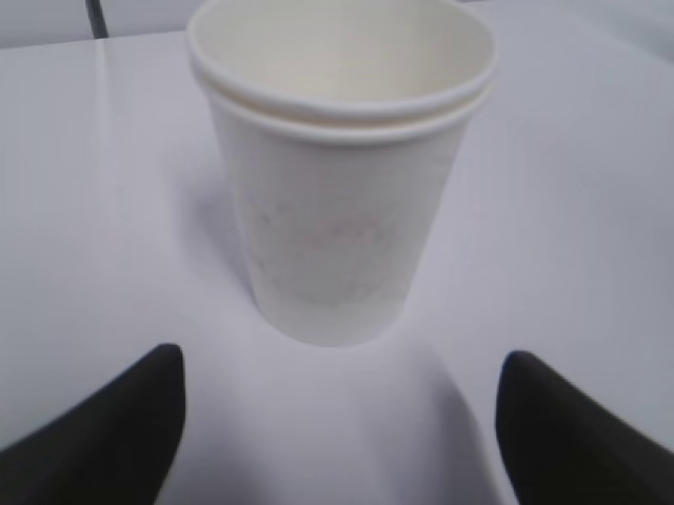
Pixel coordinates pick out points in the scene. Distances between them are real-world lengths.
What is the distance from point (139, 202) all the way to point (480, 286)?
13.2cm

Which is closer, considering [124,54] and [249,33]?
[249,33]

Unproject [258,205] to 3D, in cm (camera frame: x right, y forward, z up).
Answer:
(-1.8, 12.1, 0.7)

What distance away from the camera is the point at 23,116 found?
0.246 m

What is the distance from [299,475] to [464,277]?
8.8cm

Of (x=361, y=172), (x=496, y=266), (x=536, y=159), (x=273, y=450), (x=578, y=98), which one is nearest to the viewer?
(x=361, y=172)

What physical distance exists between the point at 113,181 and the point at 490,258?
0.151 meters

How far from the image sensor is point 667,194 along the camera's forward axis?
22.5cm

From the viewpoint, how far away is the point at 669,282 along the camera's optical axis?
184 millimetres

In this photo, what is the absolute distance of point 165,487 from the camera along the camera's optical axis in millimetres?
124

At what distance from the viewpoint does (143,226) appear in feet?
0.629

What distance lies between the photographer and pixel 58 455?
0.072 metres

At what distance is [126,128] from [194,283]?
0.357ft

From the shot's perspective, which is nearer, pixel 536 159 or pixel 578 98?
pixel 536 159

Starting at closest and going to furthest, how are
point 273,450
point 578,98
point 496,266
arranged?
point 273,450, point 496,266, point 578,98

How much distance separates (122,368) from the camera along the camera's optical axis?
0.146 metres

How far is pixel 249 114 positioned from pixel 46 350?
0.098 meters

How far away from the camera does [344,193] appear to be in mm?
111

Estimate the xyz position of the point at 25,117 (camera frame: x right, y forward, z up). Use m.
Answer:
(-0.146, 0.245, 0.055)

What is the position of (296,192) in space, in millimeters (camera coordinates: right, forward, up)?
(-9, 112, 9)

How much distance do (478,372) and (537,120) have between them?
16.6 cm

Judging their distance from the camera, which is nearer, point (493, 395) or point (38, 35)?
point (493, 395)

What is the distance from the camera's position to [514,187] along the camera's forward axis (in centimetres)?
22.3
